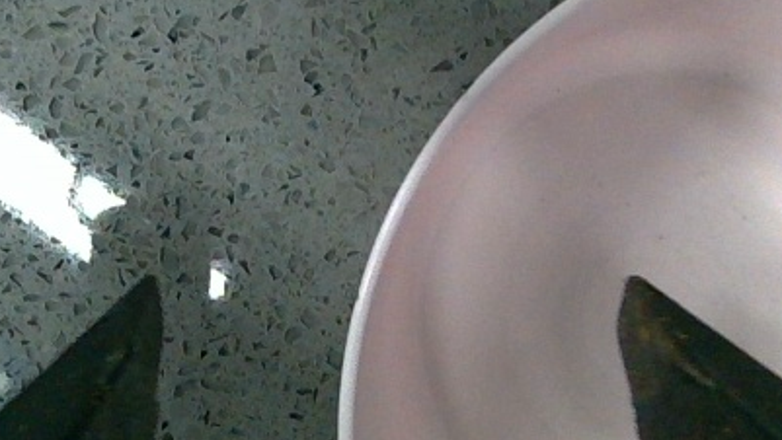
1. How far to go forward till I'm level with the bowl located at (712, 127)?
About 4.0 cm.
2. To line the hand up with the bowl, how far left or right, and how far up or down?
Shift it 6.1 cm right and 0.2 cm up.
